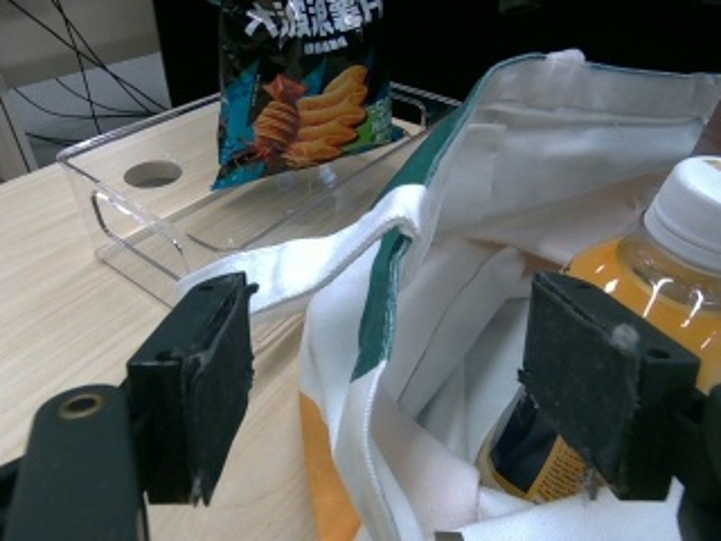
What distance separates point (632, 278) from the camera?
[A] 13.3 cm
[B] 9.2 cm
[A] 13.3 cm
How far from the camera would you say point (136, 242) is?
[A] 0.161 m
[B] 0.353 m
[B] 0.353 m
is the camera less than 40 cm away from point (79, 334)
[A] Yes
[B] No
[A] Yes
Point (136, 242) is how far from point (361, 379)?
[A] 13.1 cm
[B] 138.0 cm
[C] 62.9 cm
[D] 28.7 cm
[D] 28.7 cm
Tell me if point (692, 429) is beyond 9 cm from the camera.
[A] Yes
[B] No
[B] No
